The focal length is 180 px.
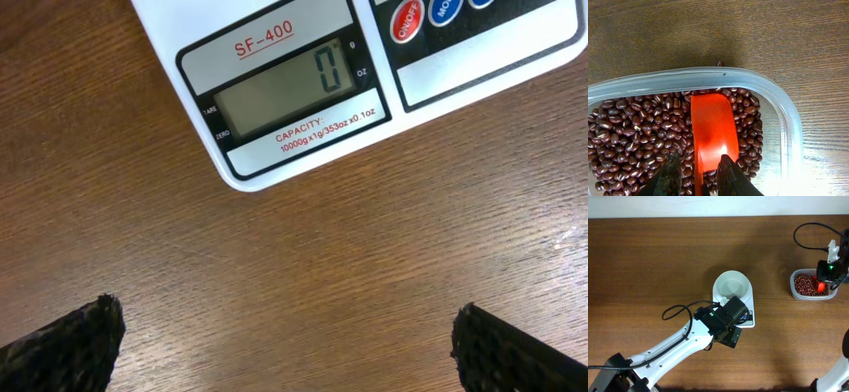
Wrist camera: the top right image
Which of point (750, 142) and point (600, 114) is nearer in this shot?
point (600, 114)

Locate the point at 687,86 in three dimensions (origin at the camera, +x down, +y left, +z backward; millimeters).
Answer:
(-7, 19, -105)

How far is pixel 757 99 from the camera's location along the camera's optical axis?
14.2 cm

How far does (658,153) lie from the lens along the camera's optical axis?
133 mm

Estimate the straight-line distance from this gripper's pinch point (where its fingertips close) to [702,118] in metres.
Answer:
0.030

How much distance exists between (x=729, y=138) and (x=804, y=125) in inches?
4.12

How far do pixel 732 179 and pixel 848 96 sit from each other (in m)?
0.166

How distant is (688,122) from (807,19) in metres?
0.139

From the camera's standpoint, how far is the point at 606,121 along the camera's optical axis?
0.382 ft

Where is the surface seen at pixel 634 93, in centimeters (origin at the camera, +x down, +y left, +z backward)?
(-0.3, 5.4, -10.9)

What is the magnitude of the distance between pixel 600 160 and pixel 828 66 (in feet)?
0.687

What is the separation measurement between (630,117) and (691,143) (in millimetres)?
49

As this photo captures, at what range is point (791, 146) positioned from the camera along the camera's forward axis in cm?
11.1

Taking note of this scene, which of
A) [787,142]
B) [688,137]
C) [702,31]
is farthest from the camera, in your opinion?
[702,31]

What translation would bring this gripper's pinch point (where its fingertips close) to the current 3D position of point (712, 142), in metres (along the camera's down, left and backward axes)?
(-0.007, -0.005, -0.018)

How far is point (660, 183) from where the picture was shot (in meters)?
0.061

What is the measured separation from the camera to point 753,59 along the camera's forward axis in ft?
0.560

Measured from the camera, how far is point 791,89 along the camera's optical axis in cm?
17.8

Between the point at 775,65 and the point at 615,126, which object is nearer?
the point at 615,126

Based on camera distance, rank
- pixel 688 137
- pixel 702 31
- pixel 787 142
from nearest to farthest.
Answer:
pixel 787 142 → pixel 688 137 → pixel 702 31

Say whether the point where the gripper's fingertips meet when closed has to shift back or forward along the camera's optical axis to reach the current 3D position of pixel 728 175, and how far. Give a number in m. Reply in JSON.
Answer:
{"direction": "back", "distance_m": 0.024}

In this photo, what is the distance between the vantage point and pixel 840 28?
0.547ft

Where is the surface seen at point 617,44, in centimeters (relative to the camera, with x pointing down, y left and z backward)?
(-5.3, 10.0, -16.5)

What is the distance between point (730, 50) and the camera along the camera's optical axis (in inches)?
6.64

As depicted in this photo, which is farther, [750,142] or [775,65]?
[775,65]

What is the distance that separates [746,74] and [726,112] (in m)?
0.032

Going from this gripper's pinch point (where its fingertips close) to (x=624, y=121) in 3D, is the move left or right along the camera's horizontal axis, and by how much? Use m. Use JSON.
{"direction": "left", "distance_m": 0.059}
